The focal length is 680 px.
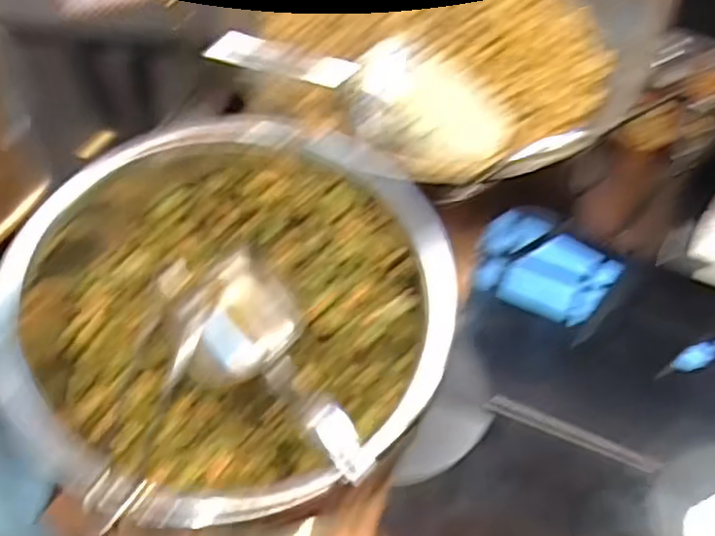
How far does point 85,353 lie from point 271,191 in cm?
17.8

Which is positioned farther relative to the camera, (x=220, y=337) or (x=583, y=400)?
(x=583, y=400)

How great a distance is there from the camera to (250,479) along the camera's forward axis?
0.451 metres

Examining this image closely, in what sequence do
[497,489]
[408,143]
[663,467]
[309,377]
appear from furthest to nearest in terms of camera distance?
[497,489], [663,467], [408,143], [309,377]

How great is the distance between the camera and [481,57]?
575 millimetres

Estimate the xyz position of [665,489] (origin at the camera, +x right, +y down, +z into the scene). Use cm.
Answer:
(37.7, 27.1, 83.3)

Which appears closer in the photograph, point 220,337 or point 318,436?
point 318,436

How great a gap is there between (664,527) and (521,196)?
1.478 feet

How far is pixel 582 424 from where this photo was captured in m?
0.892

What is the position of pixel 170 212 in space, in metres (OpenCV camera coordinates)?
(-0.145, -0.043, 0.528)

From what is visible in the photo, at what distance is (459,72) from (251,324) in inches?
10.69

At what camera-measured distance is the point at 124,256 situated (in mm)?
518

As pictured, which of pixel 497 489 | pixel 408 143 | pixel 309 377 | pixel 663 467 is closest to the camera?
pixel 309 377

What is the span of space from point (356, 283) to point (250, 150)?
13.3 cm

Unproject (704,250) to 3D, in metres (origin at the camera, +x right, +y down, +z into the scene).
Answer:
(0.264, -0.014, 0.519)

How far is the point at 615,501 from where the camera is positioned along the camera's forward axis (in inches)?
34.17

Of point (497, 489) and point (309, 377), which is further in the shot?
point (497, 489)

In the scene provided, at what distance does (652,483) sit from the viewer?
84.1 cm

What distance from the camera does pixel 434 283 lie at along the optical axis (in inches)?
17.86

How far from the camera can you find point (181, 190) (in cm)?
53.0

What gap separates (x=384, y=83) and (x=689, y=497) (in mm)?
640

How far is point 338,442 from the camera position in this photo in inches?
15.04

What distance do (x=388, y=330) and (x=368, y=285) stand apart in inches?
1.37
